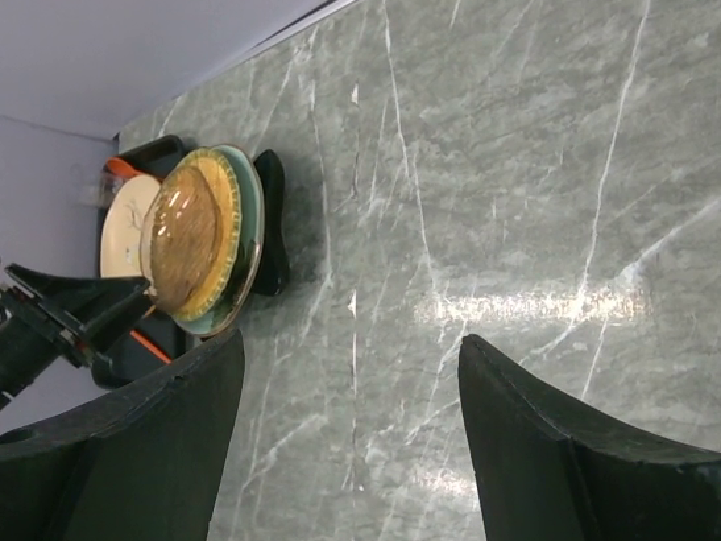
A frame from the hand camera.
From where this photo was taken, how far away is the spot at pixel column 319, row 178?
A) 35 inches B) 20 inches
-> B) 20 inches
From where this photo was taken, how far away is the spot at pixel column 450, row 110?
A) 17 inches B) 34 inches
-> A) 17 inches
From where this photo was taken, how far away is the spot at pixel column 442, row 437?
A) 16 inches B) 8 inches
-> A) 16 inches
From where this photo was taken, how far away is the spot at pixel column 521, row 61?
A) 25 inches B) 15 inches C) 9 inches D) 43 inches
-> B) 15 inches
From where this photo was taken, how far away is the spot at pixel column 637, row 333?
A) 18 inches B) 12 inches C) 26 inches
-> B) 12 inches
